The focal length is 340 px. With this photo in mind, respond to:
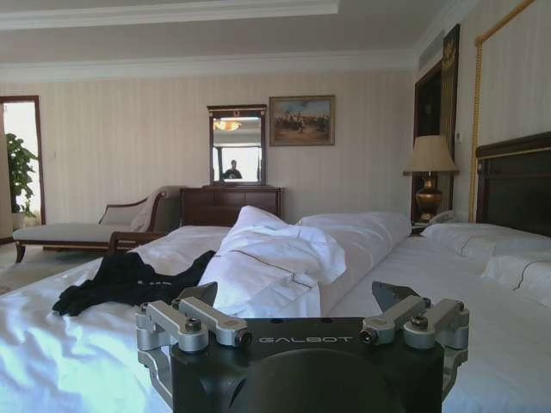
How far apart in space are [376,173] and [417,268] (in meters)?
2.77

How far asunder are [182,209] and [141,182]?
2.949ft

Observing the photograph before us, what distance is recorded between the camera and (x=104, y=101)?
431.1 centimetres

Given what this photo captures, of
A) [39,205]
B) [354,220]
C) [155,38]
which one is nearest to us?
[354,220]

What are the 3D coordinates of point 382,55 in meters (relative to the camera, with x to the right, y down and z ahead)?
(1.245, -1.821, 3.942)

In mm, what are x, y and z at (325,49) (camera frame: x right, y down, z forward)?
(560, -1862, 3885)

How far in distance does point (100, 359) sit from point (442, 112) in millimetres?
3302

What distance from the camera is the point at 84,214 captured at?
14.668ft

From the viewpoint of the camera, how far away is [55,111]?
4383mm

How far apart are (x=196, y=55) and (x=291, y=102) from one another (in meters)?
1.27

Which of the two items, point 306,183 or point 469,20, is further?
point 306,183

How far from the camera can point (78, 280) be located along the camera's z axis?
1.14m

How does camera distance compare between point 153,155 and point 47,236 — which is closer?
point 47,236

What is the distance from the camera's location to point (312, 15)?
3.10 metres

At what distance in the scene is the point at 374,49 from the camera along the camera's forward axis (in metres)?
3.89

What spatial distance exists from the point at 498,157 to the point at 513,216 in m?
0.40

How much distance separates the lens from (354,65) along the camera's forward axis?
156.89 inches

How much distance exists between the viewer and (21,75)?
4380 mm

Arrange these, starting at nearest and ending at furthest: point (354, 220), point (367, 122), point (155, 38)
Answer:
point (354, 220)
point (155, 38)
point (367, 122)

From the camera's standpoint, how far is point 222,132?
416.9 centimetres

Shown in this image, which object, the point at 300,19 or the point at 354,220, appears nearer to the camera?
the point at 354,220

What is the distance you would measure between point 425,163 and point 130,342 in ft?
8.51

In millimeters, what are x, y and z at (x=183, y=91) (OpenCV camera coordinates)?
(-1153, -1487, 4207)
